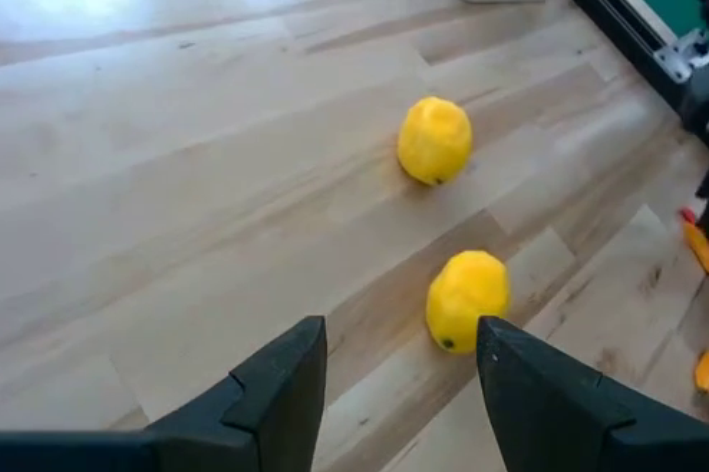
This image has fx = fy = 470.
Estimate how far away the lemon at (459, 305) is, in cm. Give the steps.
Physical span ~ 6.2 cm
Opposite edges: (433, 337), (498, 261)
Span in pixels = sqrt((498 - 433)**2 + (337 - 261)**2) = 100 px
Depth = focal length * physical span / span in pixels = 470 * 6.2 / 100 = 29.1 cm
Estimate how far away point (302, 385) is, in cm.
7.9
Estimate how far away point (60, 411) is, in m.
0.206
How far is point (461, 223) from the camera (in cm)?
35.2
